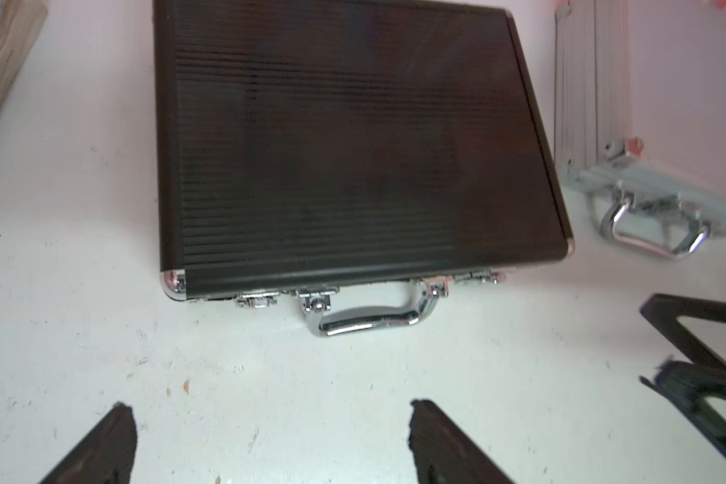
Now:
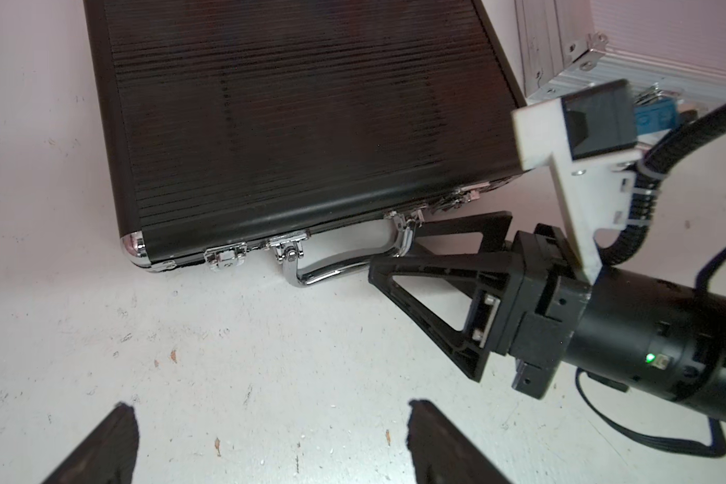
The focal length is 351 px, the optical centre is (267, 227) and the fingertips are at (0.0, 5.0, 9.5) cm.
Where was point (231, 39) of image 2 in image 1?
[292, 84]
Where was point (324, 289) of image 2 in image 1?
[341, 342]
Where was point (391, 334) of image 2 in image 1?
[398, 396]
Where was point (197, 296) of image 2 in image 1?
[217, 329]
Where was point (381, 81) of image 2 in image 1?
[428, 152]
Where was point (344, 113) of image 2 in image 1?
[391, 178]
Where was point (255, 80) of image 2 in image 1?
[310, 129]
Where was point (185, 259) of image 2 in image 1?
[216, 297]
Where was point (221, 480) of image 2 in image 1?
out of view
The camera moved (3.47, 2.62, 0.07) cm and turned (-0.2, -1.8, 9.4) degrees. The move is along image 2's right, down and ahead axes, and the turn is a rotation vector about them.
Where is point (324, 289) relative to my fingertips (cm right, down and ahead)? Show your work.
Same point in image 1: (341, 342)
Lens distortion: small
Without the rotation = (341, 342) rotated by (0.2, 1.8, -9.4) degrees = (370, 327)
Parallax in x = 370 - 324 = 46 px
Pixels from centre = 370 - 267 = 103 px
Depth = (focal length · move right - pixels from centre · move ahead) / parallax = (351 · 3.47 - 103 · 0.07) / 46 = (1217.97 - 7.21) / 46 = 1210.76 / 46 = 26.3 cm
Right of the camera ≈ 4.3 cm
Down from the camera ≈ 4.4 cm
Offset = (right, down, depth) - fingertips = (4.3, 4.4, 26.3) - (0.0, 5.0, 9.5) = (4.3, -0.6, 16.8) cm
Between the fingers? no
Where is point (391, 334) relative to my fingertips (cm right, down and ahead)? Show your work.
Same point in image 1: (398, 396)
Lens distortion: small
Without the rotation = (398, 396) rotated by (0.2, 1.8, -9.4) degrees = (437, 372)
Parallax in x = 437 - 391 = 46 px
Pixels from centre = 437 - 267 = 170 px
Depth = (focal length · move right - pixels from centre · move ahead) / parallax = (351 · 3.47 - 170 · 0.07) / 46 = (1217.97 - 11.9) / 46 = 1206.07 / 46 = 26.2 cm
Right of the camera ≈ 9.3 cm
Down from the camera ≈ 7.5 cm
Offset = (right, down, depth) - fingertips = (9.3, 7.5, 26.2) - (0.0, 5.0, 9.5) = (9.3, 2.5, 16.7) cm
Between the fingers? no
